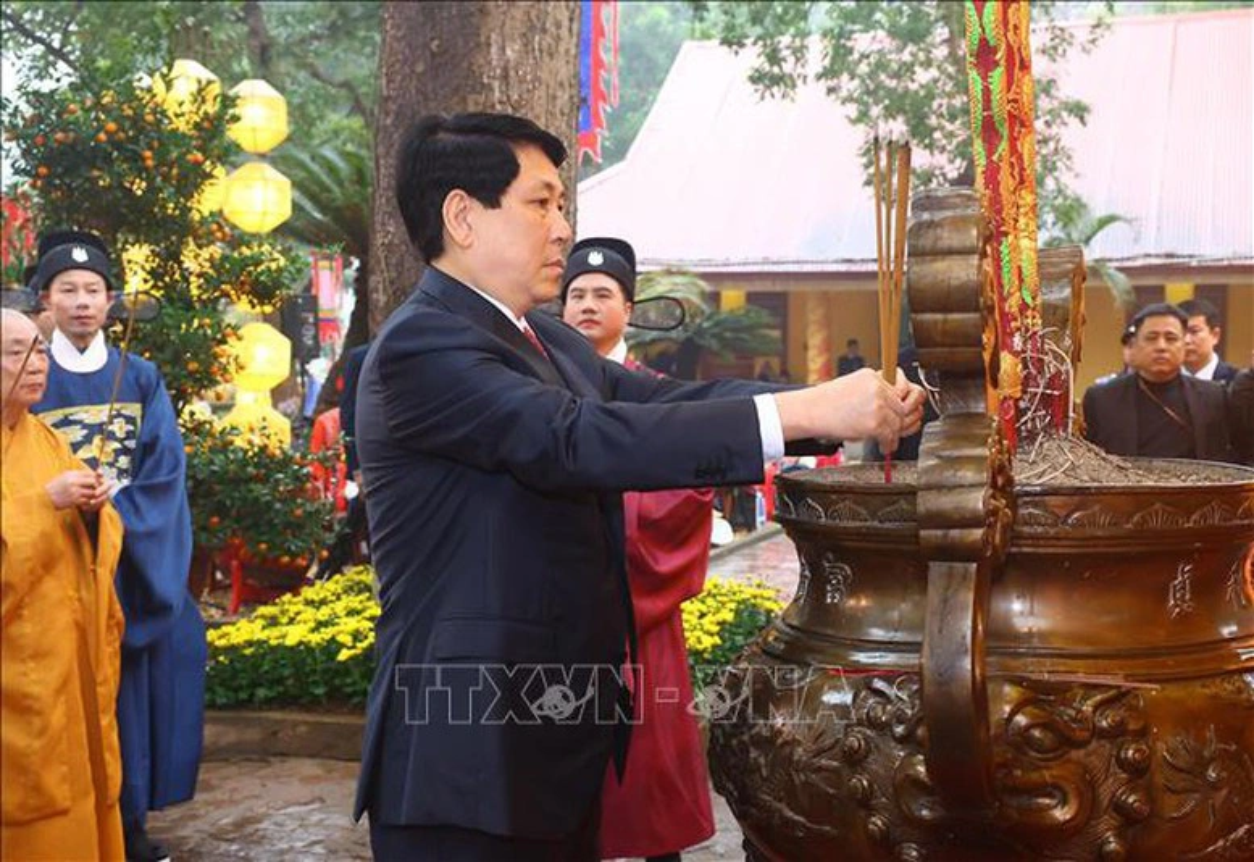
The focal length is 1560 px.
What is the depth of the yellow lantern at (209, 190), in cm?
688.7
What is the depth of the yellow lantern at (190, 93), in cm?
652.7
